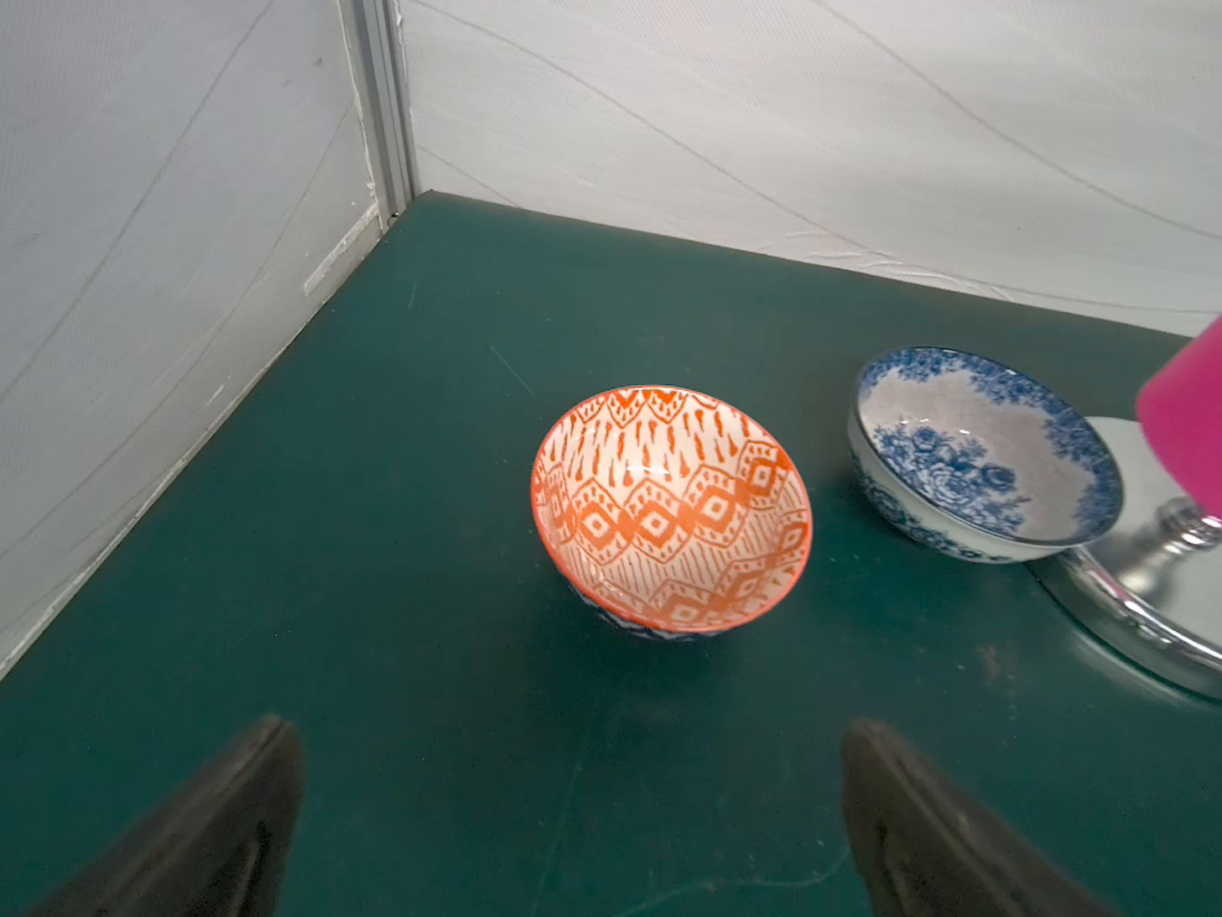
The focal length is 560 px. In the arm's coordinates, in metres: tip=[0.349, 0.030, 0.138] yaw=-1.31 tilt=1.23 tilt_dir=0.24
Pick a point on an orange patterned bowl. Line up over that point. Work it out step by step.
Orange patterned bowl: pixel (670, 513)
Where the gripper would land: (551, 882)
Gap right in the image: about 0.052 m
Gap up in the image: about 0.129 m
Image right, in the arm's axes = (cos(yaw), sin(yaw)) = (cos(-1.31), sin(-1.31)) = (0.258, -0.966)
Image up, in the arm's axes = (-sin(yaw), cos(yaw)) = (0.966, 0.258)
Move = gap right * image right + gap up * image up = 0.052 * (0.258, -0.966) + 0.129 * (0.966, 0.258) = (0.138, -0.017) m
Target = tip + move = (0.349, 0.030) + (0.138, -0.017) = (0.487, 0.013) m
Length of the move = sqrt(0.138^2 + (-0.017)^2) = 0.139 m
Lined up already (within 0.02 m)? 0.139 >= 0.02, so no
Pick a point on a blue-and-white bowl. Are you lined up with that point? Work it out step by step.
Blue-and-white bowl: pixel (983, 454)
Where the gripper would land: (551, 882)
Gap right in the image: about 0.219 m
Gap up in the image: about 0.166 m
Image right, in the arm's axes = (cos(yaw), sin(yaw)) = (cos(-1.31), sin(-1.31)) = (0.258, -0.966)
Image up, in the arm's axes = (-sin(yaw), cos(yaw)) = (0.966, 0.258)
Move = gap right * image right + gap up * image up = 0.219 * (0.258, -0.966) + 0.166 * (0.966, 0.258) = (0.217, -0.169) m
Target = tip + move = (0.349, 0.030) + (0.217, -0.169) = (0.566, -0.139) m
Length of the move = sqrt(0.217^2 + (-0.169)^2) = 0.275 m
Lined up (within 0.02 m)? 0.275 >= 0.02, so no
